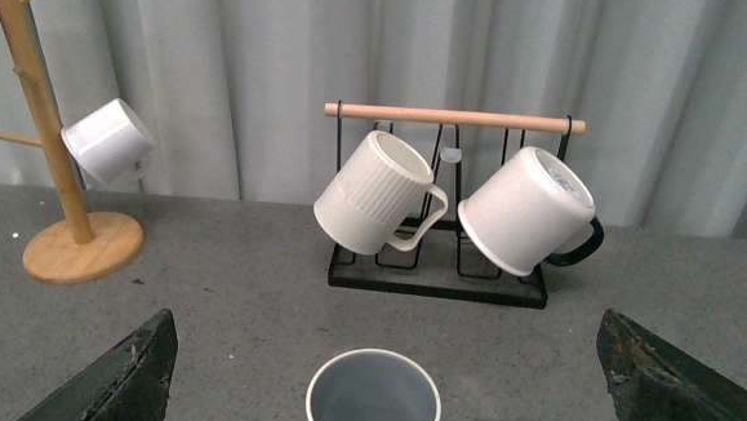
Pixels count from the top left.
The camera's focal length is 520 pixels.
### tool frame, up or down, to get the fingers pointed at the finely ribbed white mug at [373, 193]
down

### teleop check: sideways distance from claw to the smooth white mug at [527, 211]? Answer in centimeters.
right by 15.6

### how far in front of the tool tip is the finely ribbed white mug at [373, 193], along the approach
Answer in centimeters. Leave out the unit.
33.7

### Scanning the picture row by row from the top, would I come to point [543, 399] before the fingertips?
no

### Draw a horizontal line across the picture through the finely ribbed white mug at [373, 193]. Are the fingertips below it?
yes

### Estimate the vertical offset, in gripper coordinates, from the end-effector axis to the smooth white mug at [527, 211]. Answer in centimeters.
down by 15.3

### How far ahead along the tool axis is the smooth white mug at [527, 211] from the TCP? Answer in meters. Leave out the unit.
0.305

